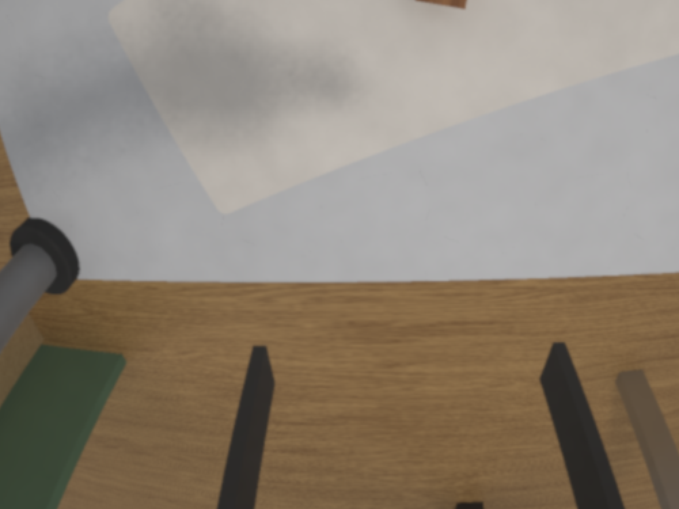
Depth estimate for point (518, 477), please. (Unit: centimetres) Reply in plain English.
It's roughly 183.9 cm from the lens.

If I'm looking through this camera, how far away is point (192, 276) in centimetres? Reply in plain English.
Its depth is about 44.1 cm.

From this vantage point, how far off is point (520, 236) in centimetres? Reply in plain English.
That's 37.6 cm.

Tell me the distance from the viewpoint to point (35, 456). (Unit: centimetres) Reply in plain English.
120.0 cm, roughly.

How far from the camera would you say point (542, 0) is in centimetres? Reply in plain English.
Roughly 26.4 cm from the viewpoint.

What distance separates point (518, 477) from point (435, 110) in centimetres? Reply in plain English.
It comes to 203.0 cm.

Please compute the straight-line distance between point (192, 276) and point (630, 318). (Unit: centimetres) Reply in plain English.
About 134.2 cm.

